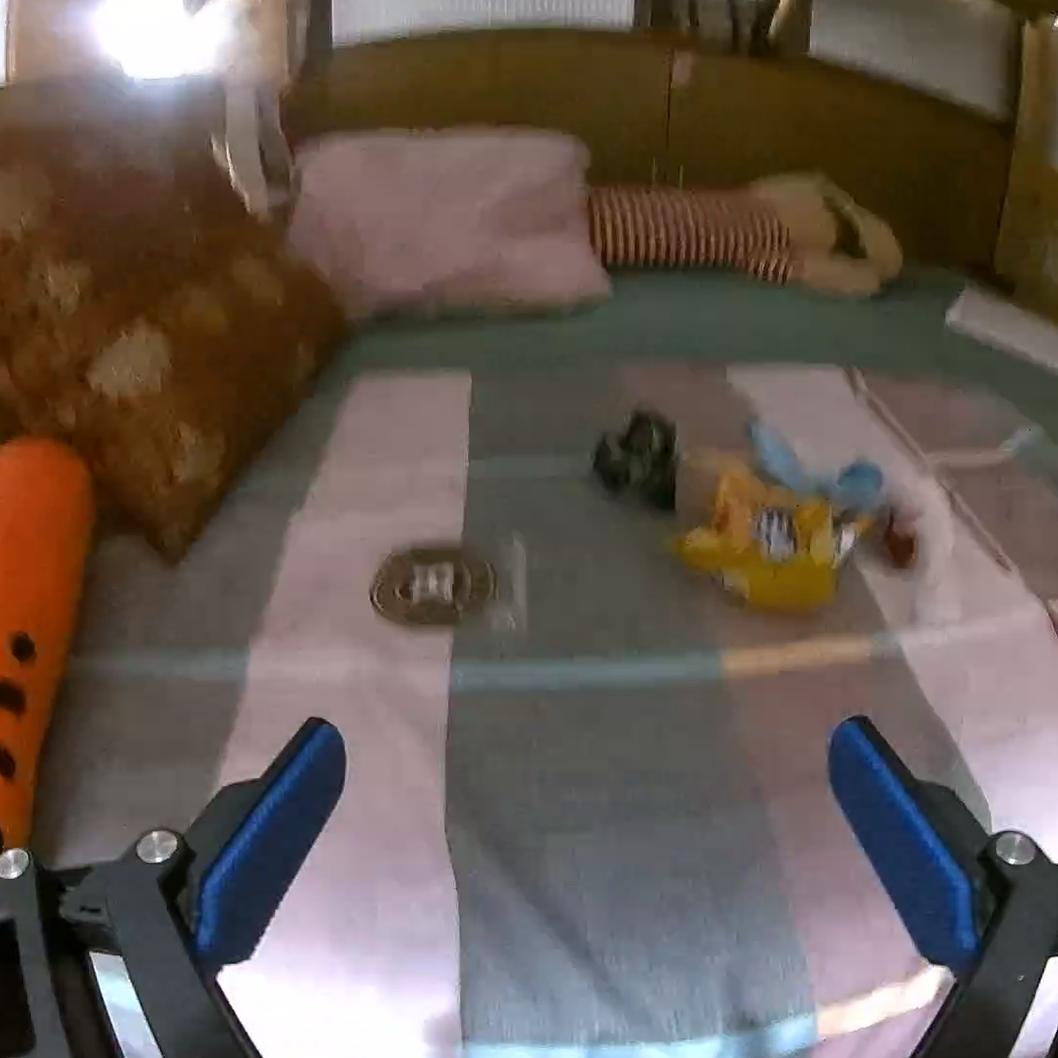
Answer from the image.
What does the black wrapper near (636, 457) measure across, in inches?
Around 2.5 inches across.
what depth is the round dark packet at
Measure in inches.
The camera is 14.7 inches from the round dark packet.
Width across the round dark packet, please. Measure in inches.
I'd say 3.3 inches.
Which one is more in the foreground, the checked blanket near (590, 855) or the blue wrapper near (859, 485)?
The checked blanket is closer to the camera.
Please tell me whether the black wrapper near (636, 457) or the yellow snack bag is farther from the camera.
The black wrapper is more distant.
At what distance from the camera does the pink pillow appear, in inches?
29.0 inches from the camera.
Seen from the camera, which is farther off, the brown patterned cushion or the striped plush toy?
That would be the striped plush toy.
